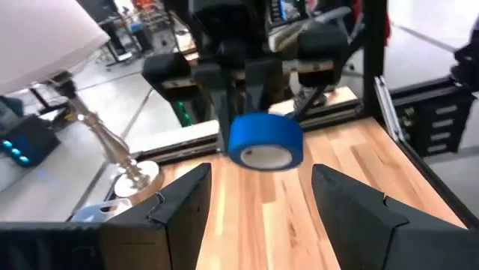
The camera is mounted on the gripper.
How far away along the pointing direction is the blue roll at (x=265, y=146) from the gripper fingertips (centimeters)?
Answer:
6.6 centimeters from the fingertips.
